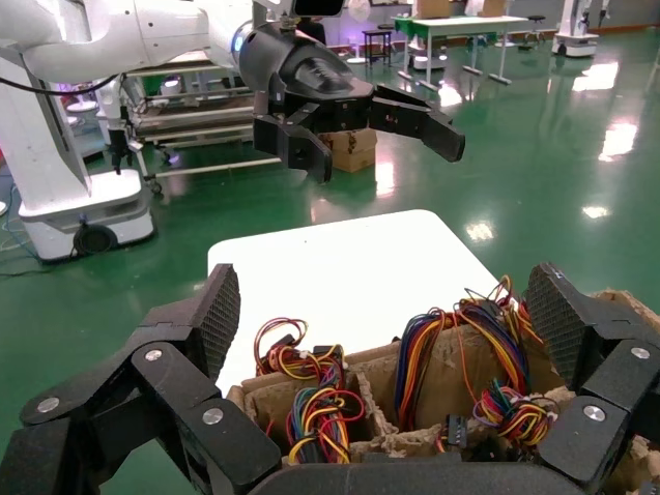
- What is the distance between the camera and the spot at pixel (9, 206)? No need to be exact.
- It's roughly 2.8 meters from the lens.
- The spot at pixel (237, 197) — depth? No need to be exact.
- It's 2.8 meters away.
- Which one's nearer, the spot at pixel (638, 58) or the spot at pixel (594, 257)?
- Pretty sure it's the spot at pixel (594, 257).
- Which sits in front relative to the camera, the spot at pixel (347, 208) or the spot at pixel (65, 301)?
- Closer: the spot at pixel (65, 301)
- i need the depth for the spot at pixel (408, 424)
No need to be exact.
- Its depth is about 0.4 meters.
